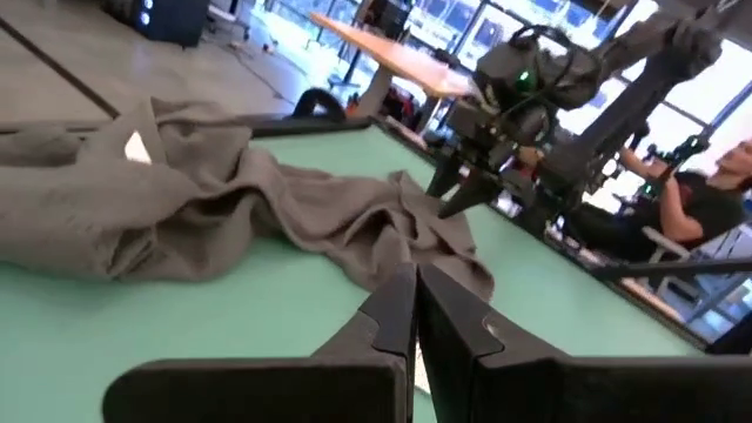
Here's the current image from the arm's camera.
1. What lateral offset do the fingertips have to make up to be aligned with the cloth located at (x=68, y=229)?
6.8 inches to the left
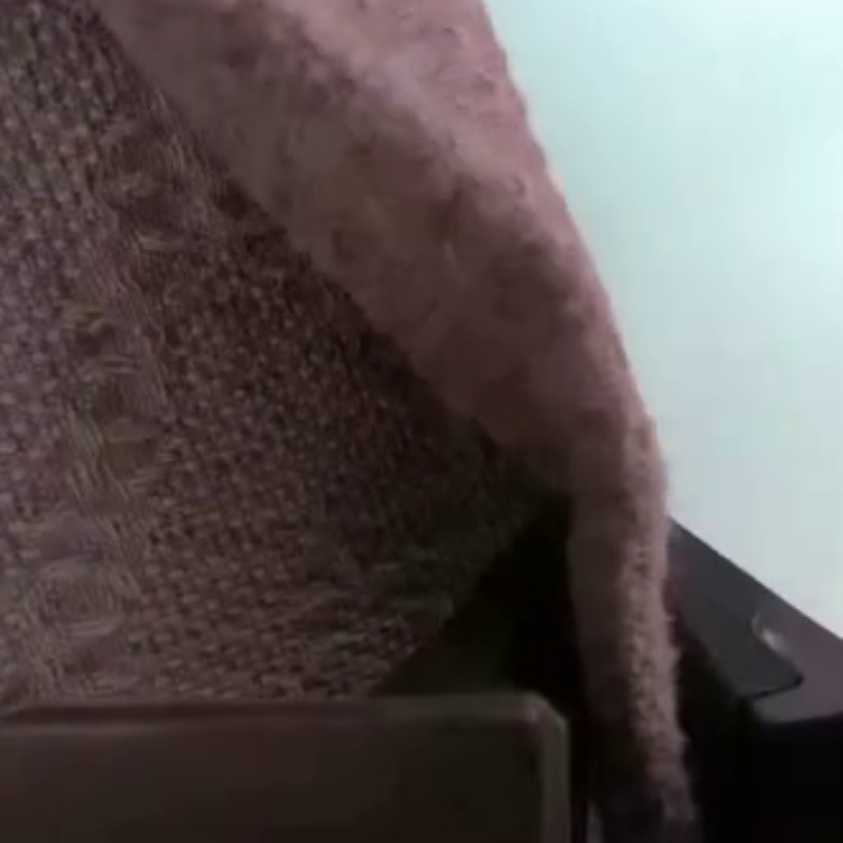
2. What lateral offset do the fingertips have to make up to be aligned with the cloth located at (x=166, y=375)?
1.9 inches to the left
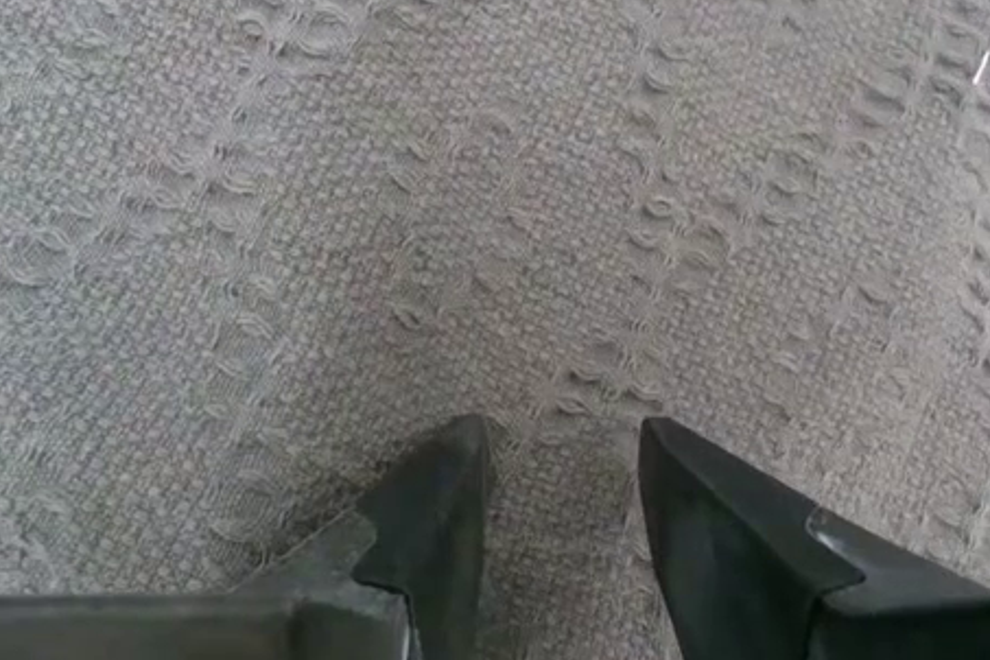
3. What lateral offset do the fingertips have to make up to be aligned with the cloth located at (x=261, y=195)?
1.9 inches to the left
